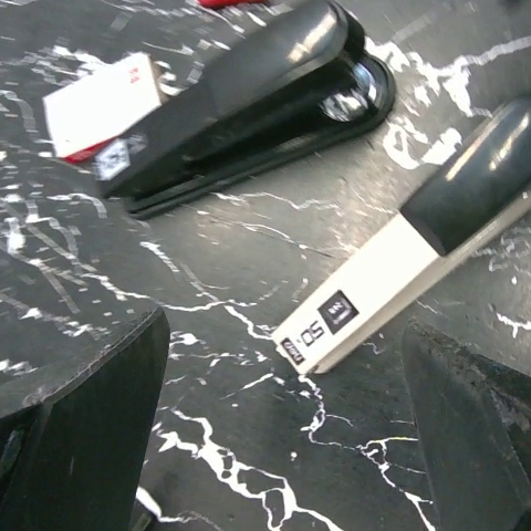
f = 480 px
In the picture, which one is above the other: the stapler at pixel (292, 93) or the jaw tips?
The stapler at pixel (292, 93)

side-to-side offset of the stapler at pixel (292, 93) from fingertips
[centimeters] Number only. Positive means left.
-0.4

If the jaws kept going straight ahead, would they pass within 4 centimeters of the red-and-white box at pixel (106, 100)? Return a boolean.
False

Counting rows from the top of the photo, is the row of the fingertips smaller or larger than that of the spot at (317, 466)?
Smaller

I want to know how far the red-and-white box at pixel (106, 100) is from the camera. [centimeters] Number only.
26.7

